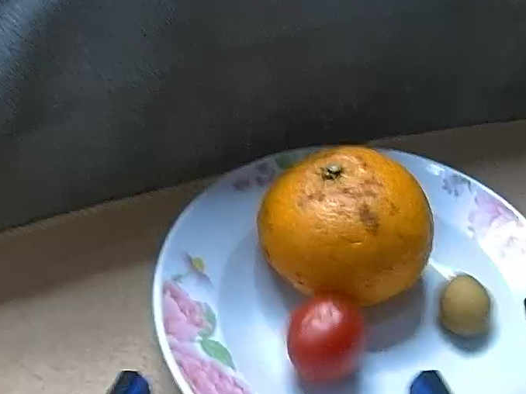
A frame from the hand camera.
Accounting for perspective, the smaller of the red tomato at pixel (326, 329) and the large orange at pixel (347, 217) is the red tomato.
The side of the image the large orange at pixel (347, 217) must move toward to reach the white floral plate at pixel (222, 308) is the left.
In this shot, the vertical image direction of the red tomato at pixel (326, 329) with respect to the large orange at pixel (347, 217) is down.
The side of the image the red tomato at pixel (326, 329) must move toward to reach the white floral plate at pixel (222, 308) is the left.
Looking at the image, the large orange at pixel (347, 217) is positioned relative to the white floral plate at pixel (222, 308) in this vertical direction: up.
